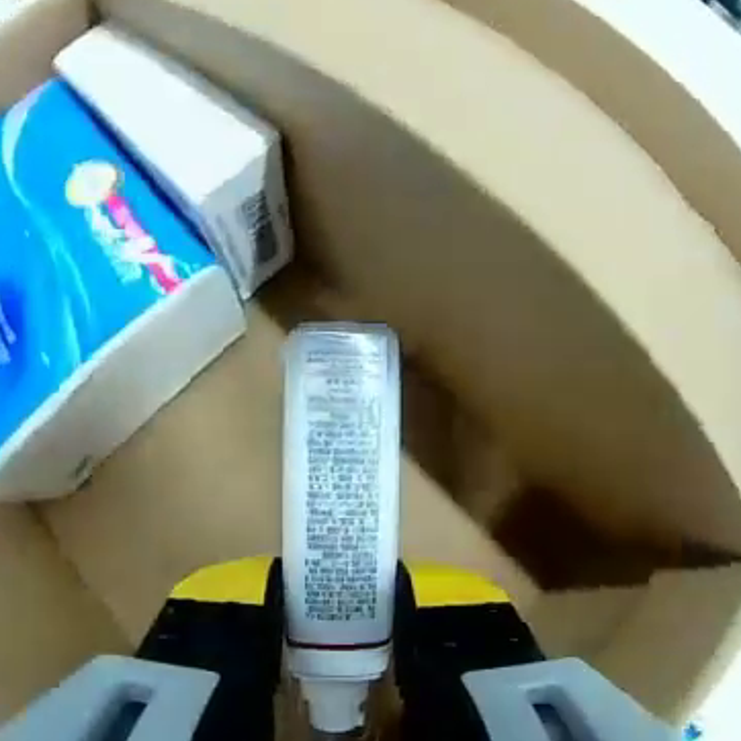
To shove the tissue pack toward the middle of the image, which side of it do you press on, left or right?
Answer:
left
To move the tissue pack away from the middle of the image, do I slide it right or left?
Answer:
left
